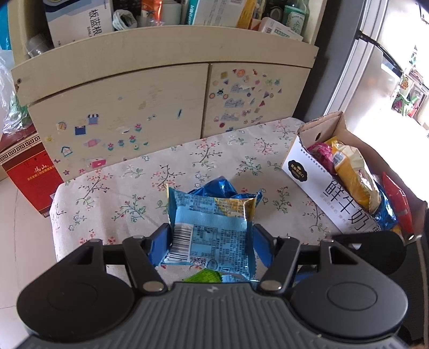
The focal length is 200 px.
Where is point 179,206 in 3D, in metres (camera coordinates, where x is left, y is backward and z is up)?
(0.024, -0.144, -0.019)

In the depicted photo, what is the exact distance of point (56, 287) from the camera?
0.04m

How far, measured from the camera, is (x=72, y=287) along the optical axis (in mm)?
48

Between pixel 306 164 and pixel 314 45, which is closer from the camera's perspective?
pixel 306 164

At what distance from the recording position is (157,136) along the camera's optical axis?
31.3 cm

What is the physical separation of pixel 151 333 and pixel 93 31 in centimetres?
28.0

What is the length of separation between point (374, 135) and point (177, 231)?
0.67m

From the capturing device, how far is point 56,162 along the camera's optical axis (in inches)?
9.28

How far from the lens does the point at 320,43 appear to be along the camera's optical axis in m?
0.36

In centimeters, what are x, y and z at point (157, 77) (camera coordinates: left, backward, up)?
(7.2, -23.7, 13.8)

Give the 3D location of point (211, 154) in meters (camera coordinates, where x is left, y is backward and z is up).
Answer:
(0.002, -0.345, 0.044)

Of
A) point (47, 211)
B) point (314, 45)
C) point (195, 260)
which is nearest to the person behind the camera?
point (195, 260)

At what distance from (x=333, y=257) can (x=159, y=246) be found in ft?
0.31

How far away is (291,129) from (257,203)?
0.24 metres

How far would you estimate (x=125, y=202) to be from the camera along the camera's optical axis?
0.26 meters

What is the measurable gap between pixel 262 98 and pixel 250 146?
104mm

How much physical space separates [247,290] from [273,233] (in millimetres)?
209

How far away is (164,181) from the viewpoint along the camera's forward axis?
29.6 cm

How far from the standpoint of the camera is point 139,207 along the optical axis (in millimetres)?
260

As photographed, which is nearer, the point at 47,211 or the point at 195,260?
the point at 195,260

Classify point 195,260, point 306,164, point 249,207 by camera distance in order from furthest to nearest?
point 306,164, point 249,207, point 195,260

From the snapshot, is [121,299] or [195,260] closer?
[121,299]

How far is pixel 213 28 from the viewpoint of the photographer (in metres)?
0.21
